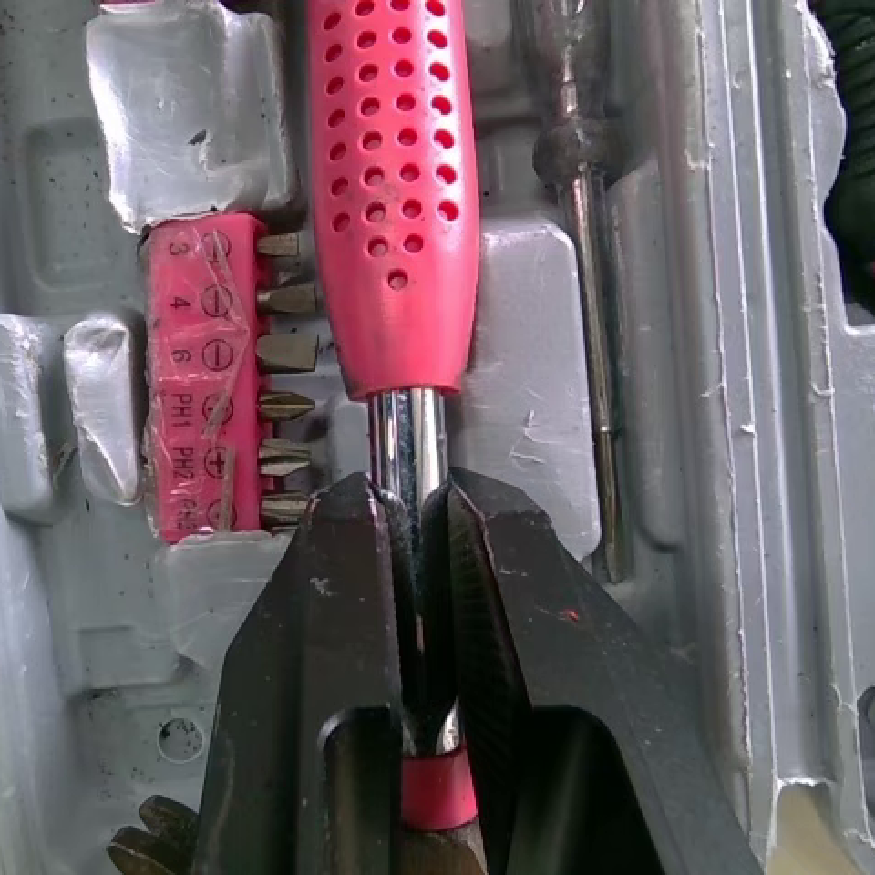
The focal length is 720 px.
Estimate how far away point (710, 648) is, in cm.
9.5
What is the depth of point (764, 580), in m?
0.09
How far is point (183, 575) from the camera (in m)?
0.10
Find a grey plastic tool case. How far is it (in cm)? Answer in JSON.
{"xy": [772, 445], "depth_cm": 9.2}
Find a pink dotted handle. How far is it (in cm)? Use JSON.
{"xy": [394, 174], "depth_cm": 8.9}
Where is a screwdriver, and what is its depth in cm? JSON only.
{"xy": [566, 31], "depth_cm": 9.9}
